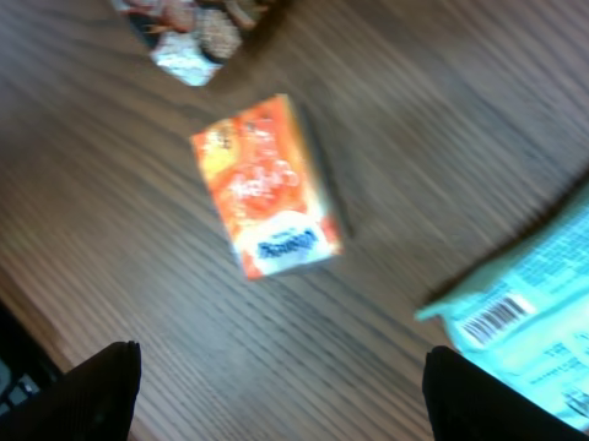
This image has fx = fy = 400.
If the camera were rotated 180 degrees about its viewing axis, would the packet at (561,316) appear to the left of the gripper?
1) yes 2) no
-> 1
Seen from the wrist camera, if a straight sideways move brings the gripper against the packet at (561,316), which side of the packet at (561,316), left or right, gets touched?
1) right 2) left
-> 2
